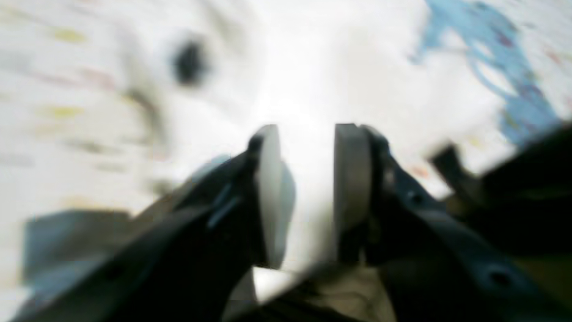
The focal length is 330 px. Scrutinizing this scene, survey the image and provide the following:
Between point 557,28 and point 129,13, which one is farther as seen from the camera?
point 557,28

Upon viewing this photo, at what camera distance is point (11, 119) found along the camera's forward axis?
0.179 m

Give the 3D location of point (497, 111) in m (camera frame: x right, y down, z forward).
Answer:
(0.181, -0.042, 0.269)

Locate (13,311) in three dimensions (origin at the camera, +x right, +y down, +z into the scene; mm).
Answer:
(-121, 68, 156)

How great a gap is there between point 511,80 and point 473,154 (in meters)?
0.094

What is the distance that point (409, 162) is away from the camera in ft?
0.755

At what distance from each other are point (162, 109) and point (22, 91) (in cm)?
6.7

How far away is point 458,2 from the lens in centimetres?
29.4

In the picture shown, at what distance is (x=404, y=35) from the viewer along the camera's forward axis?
26.4cm

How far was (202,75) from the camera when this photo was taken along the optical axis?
0.210m

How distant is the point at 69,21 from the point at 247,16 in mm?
102

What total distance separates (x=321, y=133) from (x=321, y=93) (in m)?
0.030

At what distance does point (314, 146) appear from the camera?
8.44 inches

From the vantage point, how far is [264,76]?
0.220 m

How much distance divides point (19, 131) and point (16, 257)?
62mm

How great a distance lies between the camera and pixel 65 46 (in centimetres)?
19.6

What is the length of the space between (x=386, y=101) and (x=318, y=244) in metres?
0.117

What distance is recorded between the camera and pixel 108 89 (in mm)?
193

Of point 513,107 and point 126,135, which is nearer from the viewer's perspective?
point 126,135

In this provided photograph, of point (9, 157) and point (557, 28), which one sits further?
point (557, 28)

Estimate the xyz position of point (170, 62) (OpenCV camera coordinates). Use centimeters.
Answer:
(-6.8, -5.9, 20.7)
